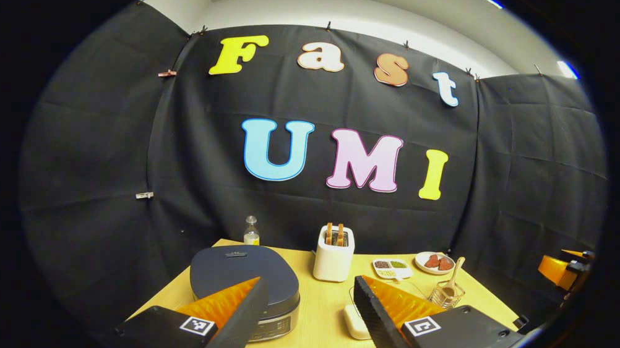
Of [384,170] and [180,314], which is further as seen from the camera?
[384,170]

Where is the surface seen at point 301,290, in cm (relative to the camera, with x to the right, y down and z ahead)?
(-2.6, 41.0, 51.8)

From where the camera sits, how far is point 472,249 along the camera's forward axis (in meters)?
0.650

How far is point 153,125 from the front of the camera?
76.4cm

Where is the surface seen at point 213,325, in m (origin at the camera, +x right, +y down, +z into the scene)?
(-0.044, 0.076, 0.055)

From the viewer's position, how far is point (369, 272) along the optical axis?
2.095ft

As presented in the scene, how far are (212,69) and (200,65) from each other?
9.8 centimetres

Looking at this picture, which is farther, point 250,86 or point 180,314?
point 250,86

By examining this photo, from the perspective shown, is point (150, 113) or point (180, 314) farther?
point (150, 113)

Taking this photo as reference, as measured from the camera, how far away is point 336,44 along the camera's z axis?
2.802 feet

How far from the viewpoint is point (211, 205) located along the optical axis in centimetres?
84.1

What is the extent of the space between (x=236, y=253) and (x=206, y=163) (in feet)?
1.873

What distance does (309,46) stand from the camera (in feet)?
2.794

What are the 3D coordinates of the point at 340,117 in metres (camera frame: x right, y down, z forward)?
(0.136, -0.298, 0.868)

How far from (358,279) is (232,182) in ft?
2.730

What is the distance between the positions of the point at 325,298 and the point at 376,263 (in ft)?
1.000

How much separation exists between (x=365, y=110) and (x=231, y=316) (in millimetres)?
951

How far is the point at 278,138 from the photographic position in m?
0.872

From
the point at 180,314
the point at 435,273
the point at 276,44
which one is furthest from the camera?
the point at 276,44

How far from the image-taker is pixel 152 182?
77.6cm

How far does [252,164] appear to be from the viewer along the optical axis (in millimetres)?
866

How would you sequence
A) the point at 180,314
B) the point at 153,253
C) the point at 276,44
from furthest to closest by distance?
the point at 276,44
the point at 153,253
the point at 180,314

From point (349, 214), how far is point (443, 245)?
60.2 cm
